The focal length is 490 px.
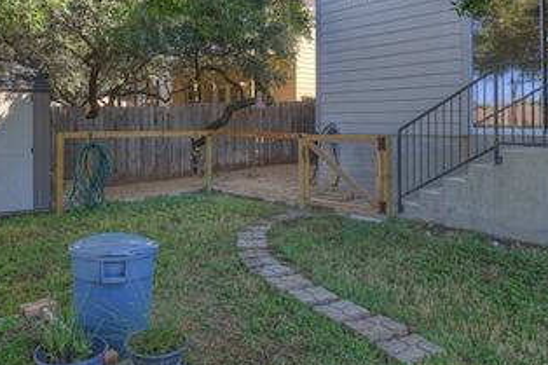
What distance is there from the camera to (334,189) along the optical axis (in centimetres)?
842

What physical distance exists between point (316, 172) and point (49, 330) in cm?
709

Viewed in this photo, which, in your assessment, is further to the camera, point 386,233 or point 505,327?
point 386,233

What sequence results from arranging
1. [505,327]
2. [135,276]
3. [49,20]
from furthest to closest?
[49,20] → [505,327] → [135,276]

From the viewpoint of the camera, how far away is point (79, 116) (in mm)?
9204

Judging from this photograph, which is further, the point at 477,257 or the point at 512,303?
the point at 477,257

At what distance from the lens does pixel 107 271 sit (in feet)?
8.81

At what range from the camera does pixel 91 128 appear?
930cm

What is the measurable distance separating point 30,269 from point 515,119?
5.50m

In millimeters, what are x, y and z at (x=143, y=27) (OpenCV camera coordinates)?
(-2467, -2937, 8837)

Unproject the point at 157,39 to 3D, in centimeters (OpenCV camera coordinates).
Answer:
(-229, -281, 923)

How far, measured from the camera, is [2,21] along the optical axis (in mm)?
5624

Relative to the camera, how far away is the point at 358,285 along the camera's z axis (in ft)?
13.5

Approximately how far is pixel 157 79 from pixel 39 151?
622 centimetres

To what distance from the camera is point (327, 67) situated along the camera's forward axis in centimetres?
847

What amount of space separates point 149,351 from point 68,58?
859 centimetres

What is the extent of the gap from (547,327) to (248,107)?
353 inches

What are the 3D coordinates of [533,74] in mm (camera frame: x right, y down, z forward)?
(2961, -1281, 5873)

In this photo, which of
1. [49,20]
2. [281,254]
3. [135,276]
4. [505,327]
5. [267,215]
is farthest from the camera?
[49,20]

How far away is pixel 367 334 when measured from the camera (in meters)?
3.26

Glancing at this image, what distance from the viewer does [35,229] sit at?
5811 mm

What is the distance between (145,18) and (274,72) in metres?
3.67

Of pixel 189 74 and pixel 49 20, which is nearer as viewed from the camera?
pixel 49 20
